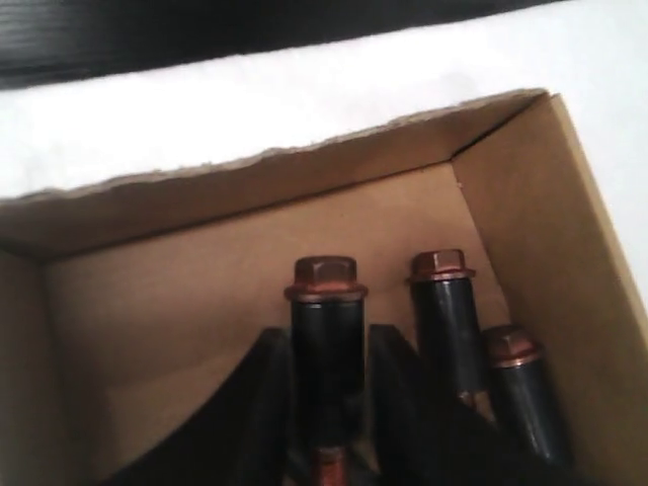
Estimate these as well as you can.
In camera coordinates, the surface at (11, 23) has a depth of 152 mm.
The surface at (537, 204) and the surface at (624, 153) are 93 mm apart.
The range from the camera to the surface at (418, 59) is 189 mm.
In this photo, of the surface at (537, 204) and the surface at (323, 454), the one closer to the camera is the surface at (323, 454).
